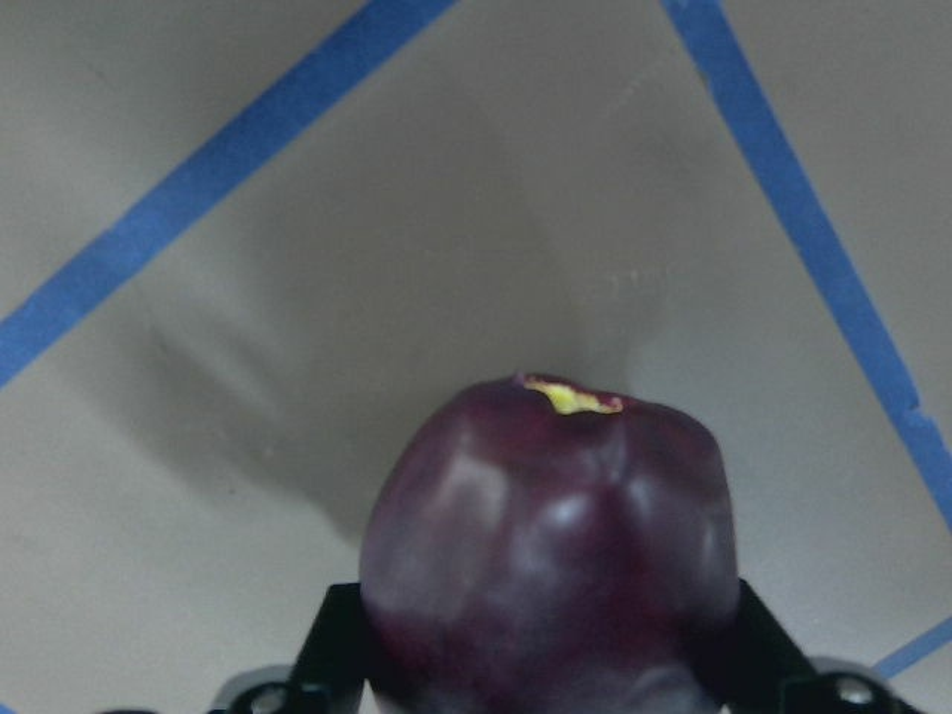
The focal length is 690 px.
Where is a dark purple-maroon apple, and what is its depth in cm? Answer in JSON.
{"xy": [551, 561], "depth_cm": 11.3}
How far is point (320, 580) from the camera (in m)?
0.177
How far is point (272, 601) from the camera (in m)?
0.177
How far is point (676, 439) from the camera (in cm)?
13.4
